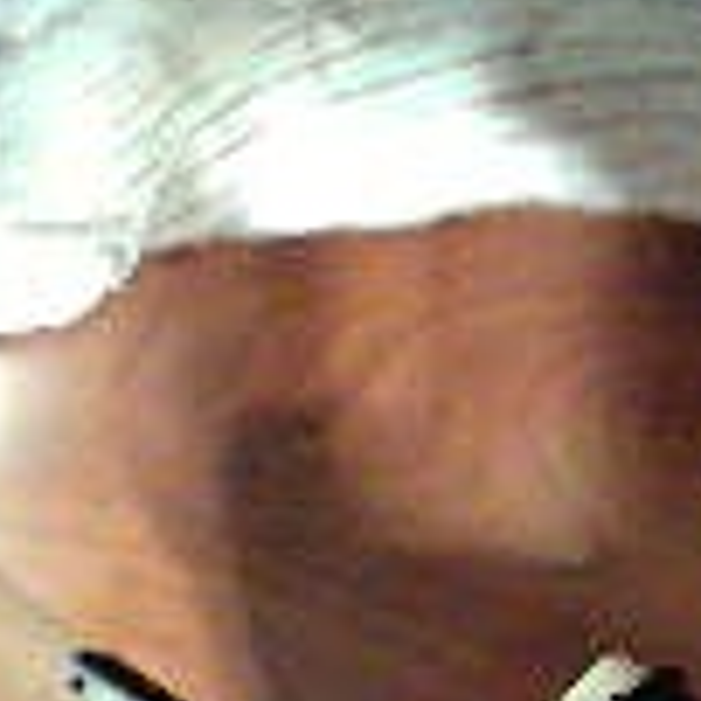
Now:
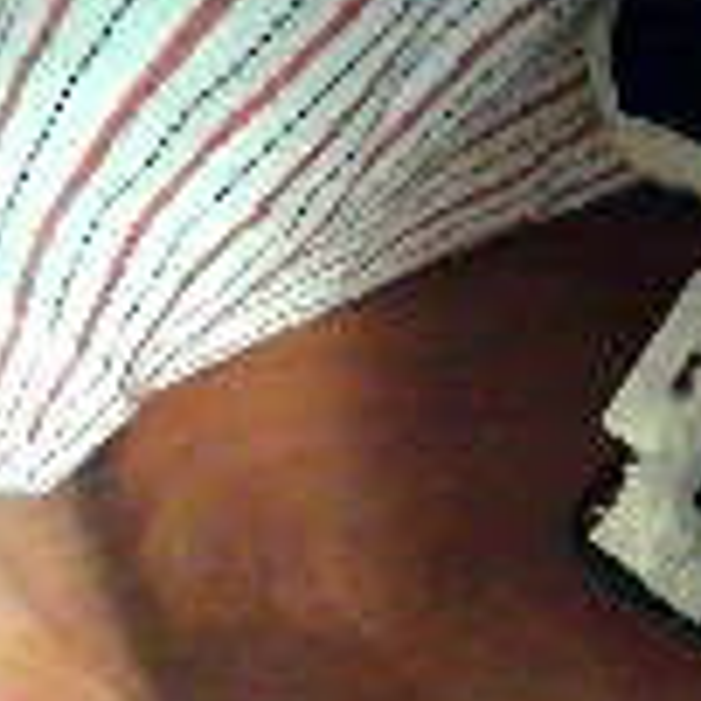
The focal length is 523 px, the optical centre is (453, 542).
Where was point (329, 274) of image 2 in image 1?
[611, 175]
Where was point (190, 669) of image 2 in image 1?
[368, 554]
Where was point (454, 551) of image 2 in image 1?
[685, 411]
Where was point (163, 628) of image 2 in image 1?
[349, 509]
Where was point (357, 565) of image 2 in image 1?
[591, 426]
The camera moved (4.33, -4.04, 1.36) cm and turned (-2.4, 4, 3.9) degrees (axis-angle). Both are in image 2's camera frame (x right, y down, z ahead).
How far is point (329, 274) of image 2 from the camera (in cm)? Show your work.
Same point in image 1: (611, 175)
Lens distortion: too large to triangulate
Depth ~ 8.2 cm
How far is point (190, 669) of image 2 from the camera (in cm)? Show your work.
Same point in image 1: (368, 554)
Lens distortion: too large to triangulate
Depth ~ 15.0 cm
